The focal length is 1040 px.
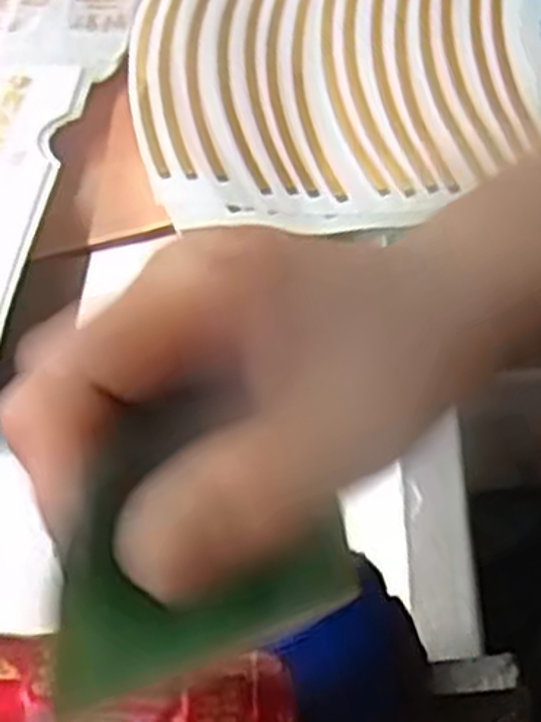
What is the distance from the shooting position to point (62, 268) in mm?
471

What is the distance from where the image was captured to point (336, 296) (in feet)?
0.69

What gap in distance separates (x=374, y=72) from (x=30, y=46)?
175mm

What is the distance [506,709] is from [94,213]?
28.7 centimetres

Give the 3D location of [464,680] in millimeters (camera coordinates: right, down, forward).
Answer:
(55, 90, 291)

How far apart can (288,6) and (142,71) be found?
0.09 metres

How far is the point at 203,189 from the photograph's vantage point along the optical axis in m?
0.45

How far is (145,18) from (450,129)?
0.18 meters

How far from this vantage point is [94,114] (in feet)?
1.65

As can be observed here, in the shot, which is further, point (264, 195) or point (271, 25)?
point (271, 25)

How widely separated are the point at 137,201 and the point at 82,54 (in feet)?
0.34

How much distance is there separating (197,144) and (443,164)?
0.11 metres

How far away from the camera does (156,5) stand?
546mm

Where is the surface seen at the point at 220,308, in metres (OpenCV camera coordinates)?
(-0.009, -0.011, 0.205)

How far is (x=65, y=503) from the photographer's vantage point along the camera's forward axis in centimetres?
20.0

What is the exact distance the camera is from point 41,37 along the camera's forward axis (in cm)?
53.6

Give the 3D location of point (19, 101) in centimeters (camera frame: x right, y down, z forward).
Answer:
(-11.8, -12.4, 50.1)

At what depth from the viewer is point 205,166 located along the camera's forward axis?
0.46m

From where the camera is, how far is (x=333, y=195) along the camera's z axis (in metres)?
0.46

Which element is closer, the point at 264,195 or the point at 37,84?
the point at 264,195
